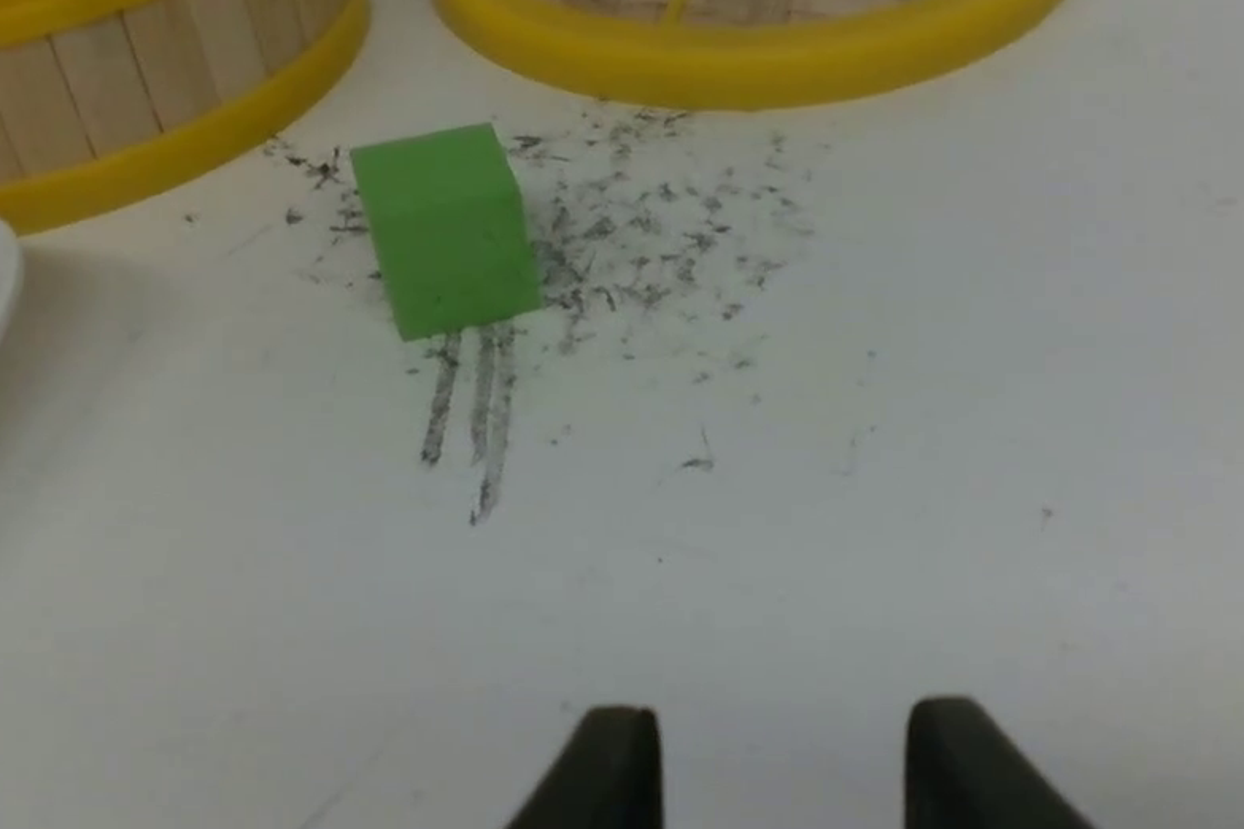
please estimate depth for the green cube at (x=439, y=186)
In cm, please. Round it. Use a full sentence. From the lens, the green cube at (x=439, y=186) is about 33 cm away.
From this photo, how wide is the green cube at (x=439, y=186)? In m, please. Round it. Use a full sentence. The width of the green cube at (x=439, y=186) is 0.03 m.
